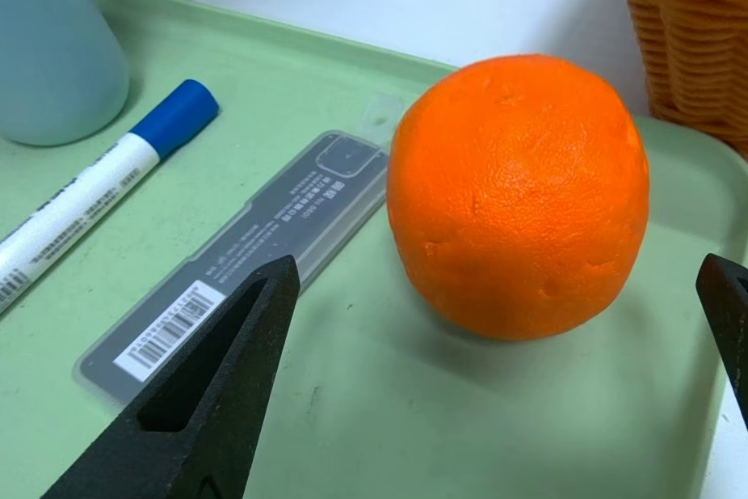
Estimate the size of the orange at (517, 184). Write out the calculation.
Physical span ~ 7.4 cm
Edge pixels: (517, 55), (517, 339)
Apparent span = 339 - 55 = 284 px
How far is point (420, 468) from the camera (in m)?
0.150
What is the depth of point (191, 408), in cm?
8.9
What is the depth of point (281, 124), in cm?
24.2
